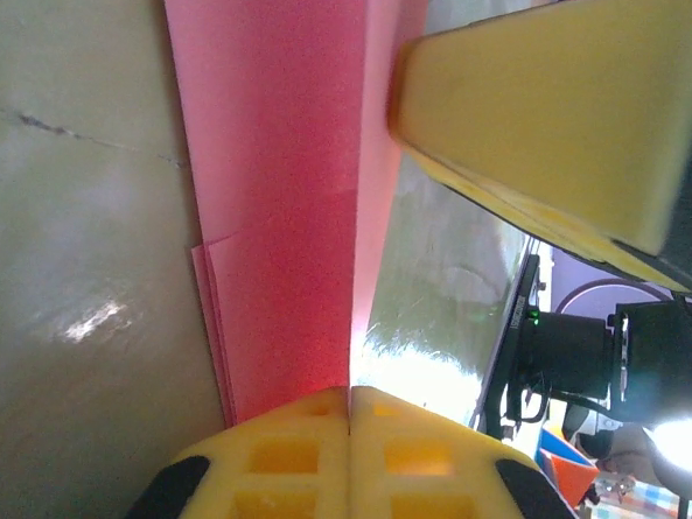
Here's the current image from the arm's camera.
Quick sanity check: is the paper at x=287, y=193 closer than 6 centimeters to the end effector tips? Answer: Yes.
